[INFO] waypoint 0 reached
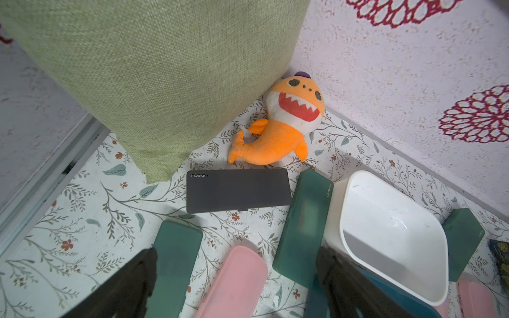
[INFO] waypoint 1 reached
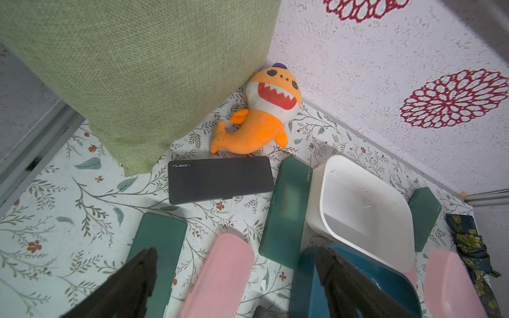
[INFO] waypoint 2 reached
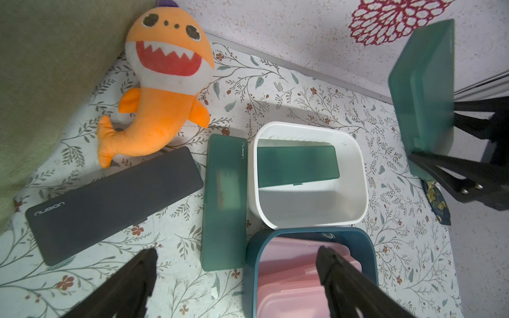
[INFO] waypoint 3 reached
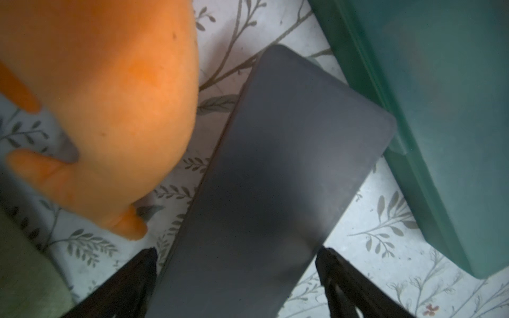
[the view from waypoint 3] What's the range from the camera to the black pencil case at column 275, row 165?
7.8 cm

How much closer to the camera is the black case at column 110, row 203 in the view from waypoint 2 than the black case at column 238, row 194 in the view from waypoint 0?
8.6 cm

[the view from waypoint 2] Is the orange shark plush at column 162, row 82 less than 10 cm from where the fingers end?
no

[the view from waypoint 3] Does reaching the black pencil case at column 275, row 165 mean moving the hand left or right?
right

